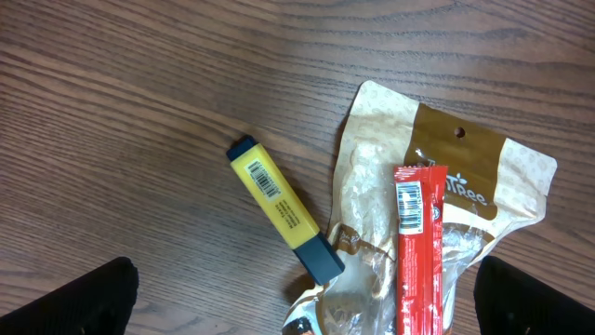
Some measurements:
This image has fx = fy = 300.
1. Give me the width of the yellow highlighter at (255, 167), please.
2.4 cm.
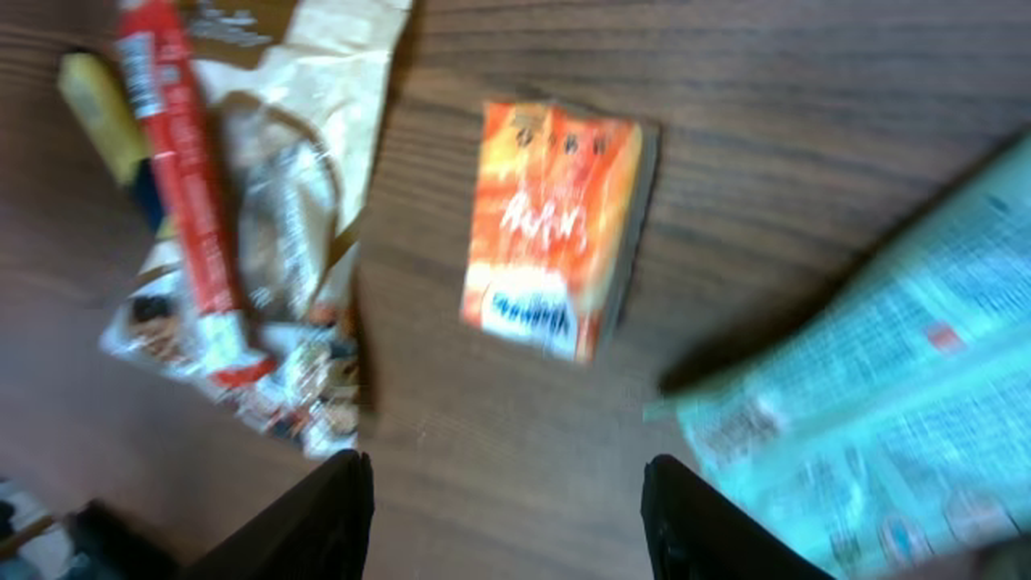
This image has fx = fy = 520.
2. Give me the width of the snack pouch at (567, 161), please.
5.1 cm.
